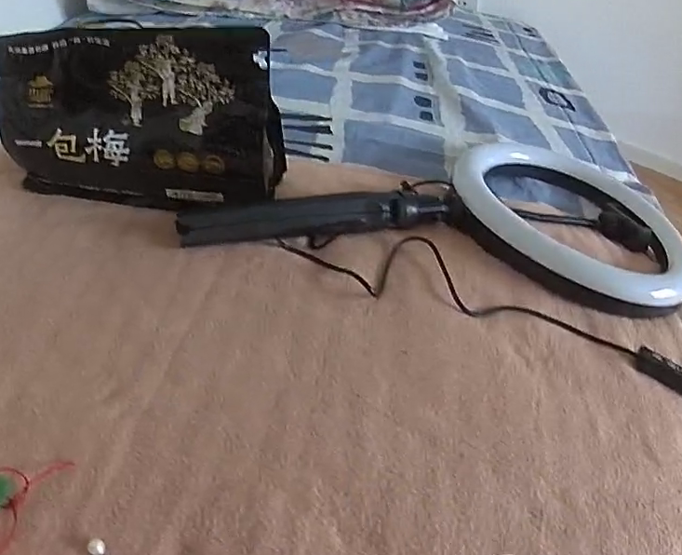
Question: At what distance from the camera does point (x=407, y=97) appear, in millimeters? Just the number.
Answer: 751

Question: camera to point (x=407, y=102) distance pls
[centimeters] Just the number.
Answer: 74

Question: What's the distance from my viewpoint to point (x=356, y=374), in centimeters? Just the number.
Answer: 34

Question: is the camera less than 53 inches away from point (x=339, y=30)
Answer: Yes

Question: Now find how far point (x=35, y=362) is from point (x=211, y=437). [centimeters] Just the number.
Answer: 12

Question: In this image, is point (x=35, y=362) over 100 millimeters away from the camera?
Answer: Yes

